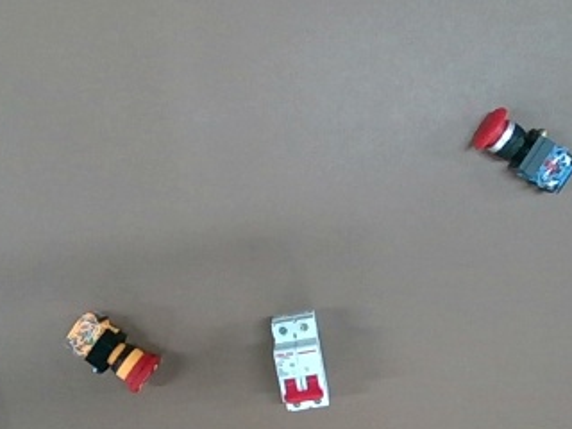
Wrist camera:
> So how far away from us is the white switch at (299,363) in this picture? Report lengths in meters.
~0.55 meters.
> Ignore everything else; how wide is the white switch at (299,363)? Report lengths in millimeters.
~37 millimeters.
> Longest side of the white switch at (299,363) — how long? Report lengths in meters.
~0.08 meters.
